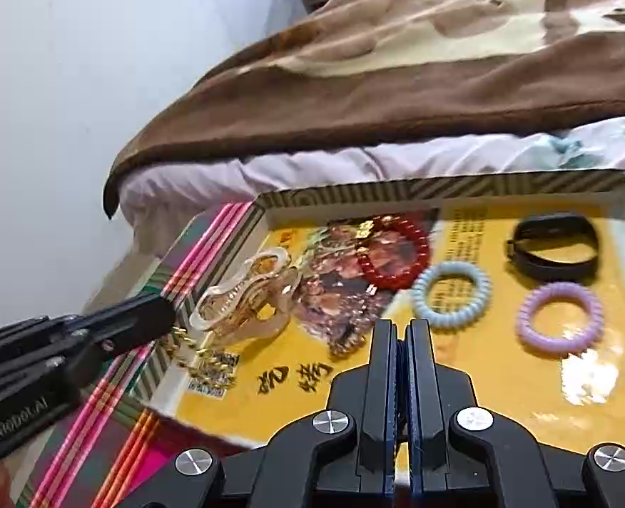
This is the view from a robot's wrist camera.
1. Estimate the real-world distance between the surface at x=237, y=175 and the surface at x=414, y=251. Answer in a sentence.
My estimate is 0.384 metres.
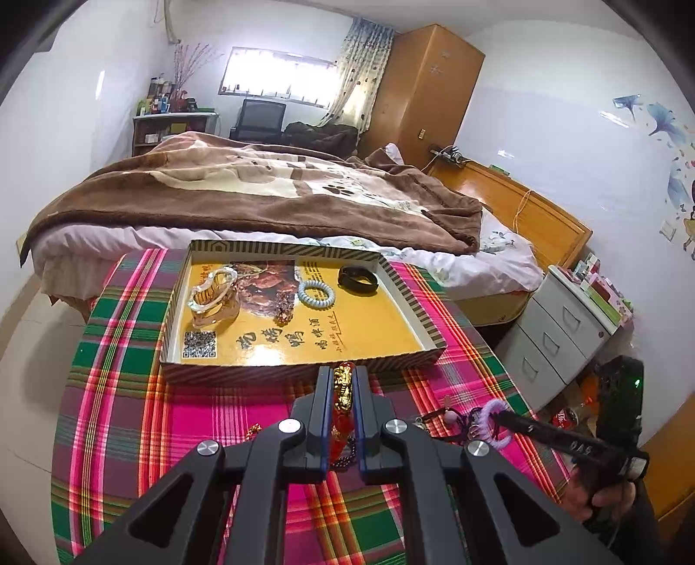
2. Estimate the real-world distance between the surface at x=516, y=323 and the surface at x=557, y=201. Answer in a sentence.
My estimate is 0.851 metres.
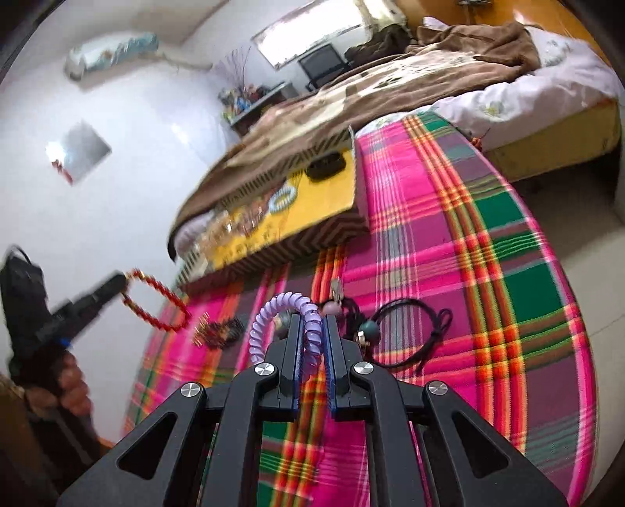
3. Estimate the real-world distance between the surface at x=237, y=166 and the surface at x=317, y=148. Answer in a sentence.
My estimate is 0.598 metres.
